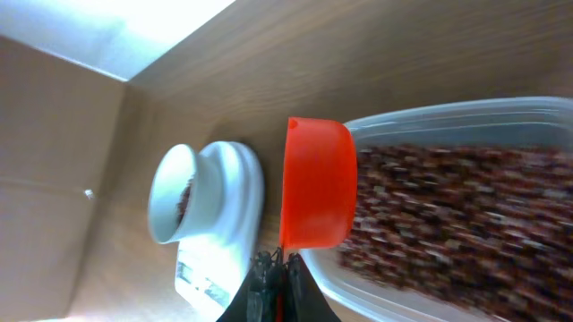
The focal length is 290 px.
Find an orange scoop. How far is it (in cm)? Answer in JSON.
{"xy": [319, 174], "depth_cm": 10.8}
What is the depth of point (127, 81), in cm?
105.6
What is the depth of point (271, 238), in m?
0.329
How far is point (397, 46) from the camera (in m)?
0.269
